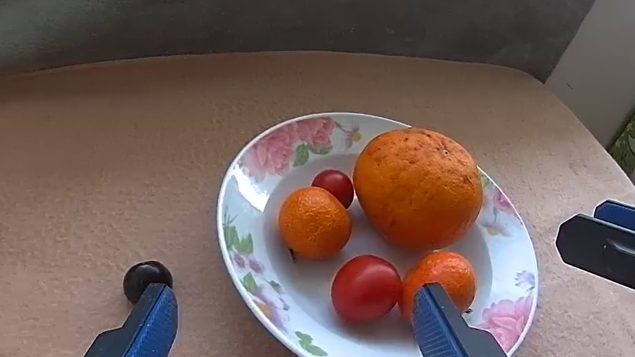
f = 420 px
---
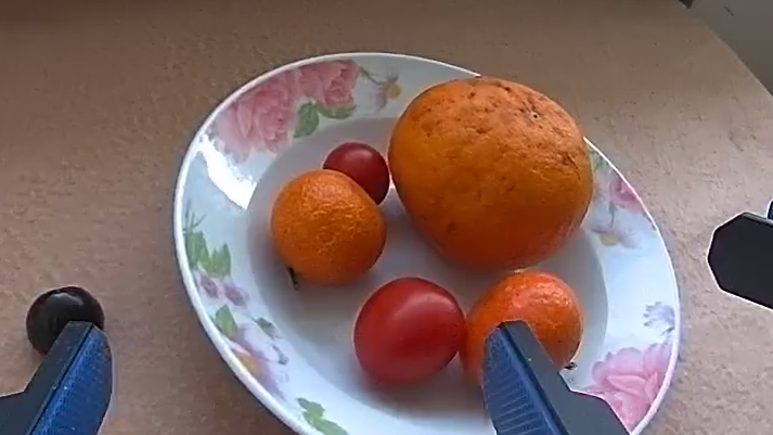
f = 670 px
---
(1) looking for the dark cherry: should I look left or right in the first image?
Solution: Left.
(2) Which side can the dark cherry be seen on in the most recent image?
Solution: Left.
